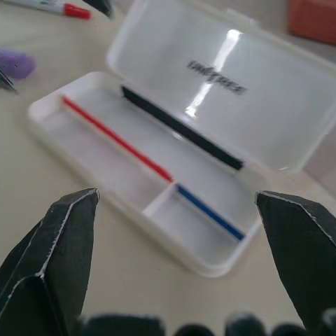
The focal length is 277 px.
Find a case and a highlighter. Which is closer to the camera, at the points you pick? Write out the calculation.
Case: pixel (195, 140), depth ≈ 22.2 cm
Highlighter: pixel (6, 62), depth ≈ 25.8 cm
Depths: 22.2 < 25.8
Answer: case
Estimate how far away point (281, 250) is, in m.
0.086
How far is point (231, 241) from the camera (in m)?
0.181
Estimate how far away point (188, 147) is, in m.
0.226
